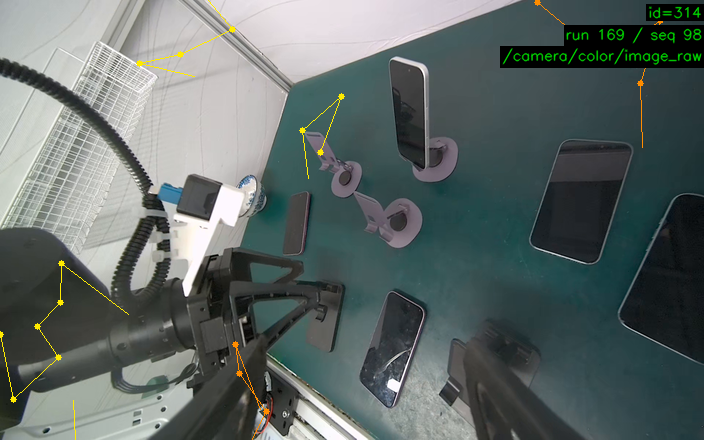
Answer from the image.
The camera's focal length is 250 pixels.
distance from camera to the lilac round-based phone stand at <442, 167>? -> 43.8 cm
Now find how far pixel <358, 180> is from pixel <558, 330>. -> 39.9 cm
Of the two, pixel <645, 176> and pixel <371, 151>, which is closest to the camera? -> pixel <645, 176>
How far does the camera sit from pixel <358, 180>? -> 54.6 cm
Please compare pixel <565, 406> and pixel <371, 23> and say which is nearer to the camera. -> pixel <565, 406>
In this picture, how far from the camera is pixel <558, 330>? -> 29.2 cm
